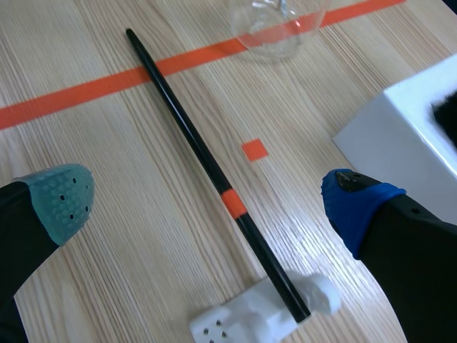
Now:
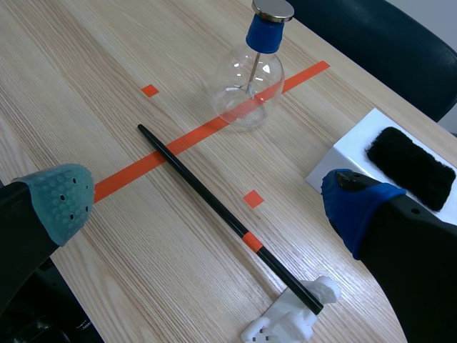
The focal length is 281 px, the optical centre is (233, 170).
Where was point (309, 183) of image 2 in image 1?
[336, 144]
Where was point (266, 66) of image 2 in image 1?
out of view
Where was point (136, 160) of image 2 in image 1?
[113, 72]
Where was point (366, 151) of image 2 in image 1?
[434, 108]
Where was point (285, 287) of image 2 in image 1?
[266, 275]
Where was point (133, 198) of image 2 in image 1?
[97, 118]
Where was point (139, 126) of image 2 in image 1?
[128, 31]
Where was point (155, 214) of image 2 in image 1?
[119, 144]
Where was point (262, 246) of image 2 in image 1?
[245, 214]
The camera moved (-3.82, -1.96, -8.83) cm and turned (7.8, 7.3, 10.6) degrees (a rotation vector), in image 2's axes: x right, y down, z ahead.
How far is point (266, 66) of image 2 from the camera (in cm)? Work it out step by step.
Match in image 1: out of view, so can't triangulate
Estimated depth ≈ 33.9 cm
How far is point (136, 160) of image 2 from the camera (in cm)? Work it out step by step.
Match in image 1: (113, 72)
Lens distortion: small
Corrected for the turn = (113, 72) rotated by (-7.8, -7.3, -10.6) degrees = (60, 135)
Shift in x = 60 - 136 = -76 px
Pixels from centre = 60 - 233 = -173 px
Depth = (focal length * move right - pixels from centre * move ahead) / shift = (281 * (-3.82) - (-173) * (-8.83)) / (-76) = (-1073.42 - 1527.59) / (-76) = -2601.01 / (-76) = 34.2 cm
